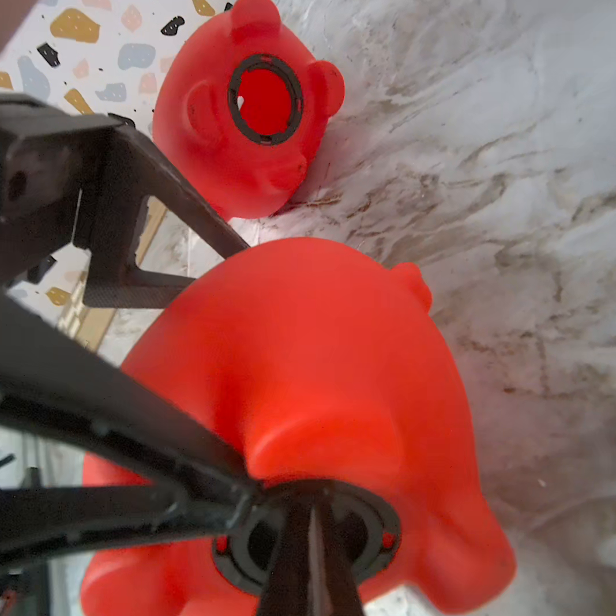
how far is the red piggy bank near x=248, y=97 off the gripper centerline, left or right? Roughly 3.6 centimeters to the left for the red piggy bank near x=248, y=97.
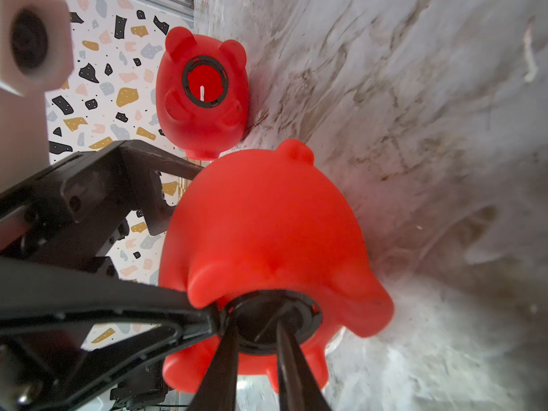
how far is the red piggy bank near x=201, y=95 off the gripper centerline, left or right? Roughly 5.8 centimeters to the left for the red piggy bank near x=201, y=95.
